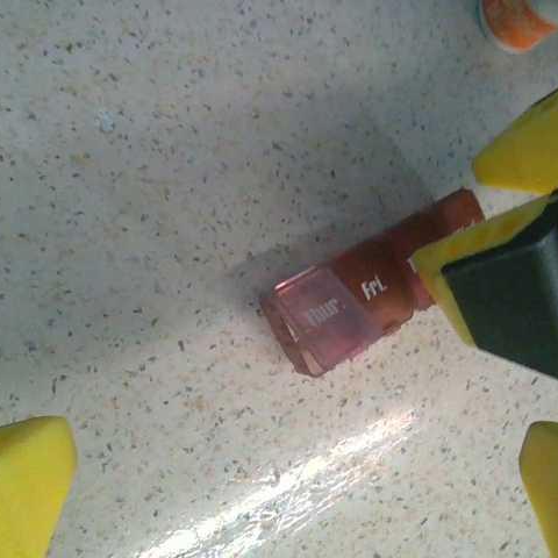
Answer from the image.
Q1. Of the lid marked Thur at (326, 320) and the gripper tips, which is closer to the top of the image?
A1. the lid marked Thur at (326, 320)

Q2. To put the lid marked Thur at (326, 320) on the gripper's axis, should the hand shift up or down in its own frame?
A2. down

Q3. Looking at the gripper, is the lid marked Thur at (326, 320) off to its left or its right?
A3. right

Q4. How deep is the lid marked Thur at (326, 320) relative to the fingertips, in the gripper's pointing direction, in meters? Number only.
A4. 0.082

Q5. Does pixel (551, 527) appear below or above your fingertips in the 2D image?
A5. below

